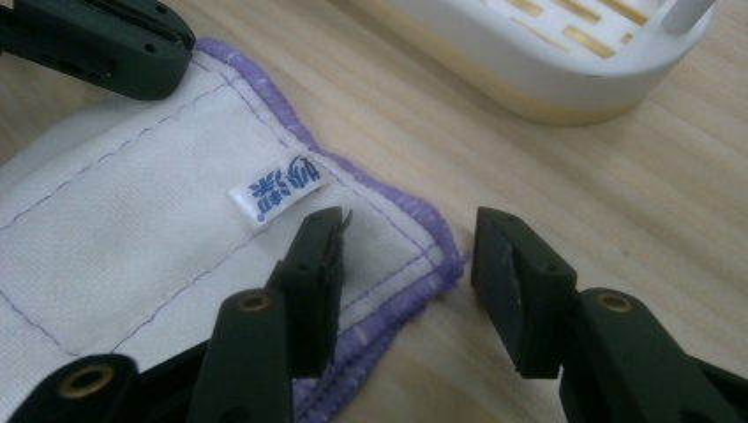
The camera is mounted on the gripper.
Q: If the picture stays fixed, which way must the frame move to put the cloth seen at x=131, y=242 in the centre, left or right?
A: Left.
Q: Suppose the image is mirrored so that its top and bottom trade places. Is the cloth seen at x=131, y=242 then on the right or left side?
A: Left.
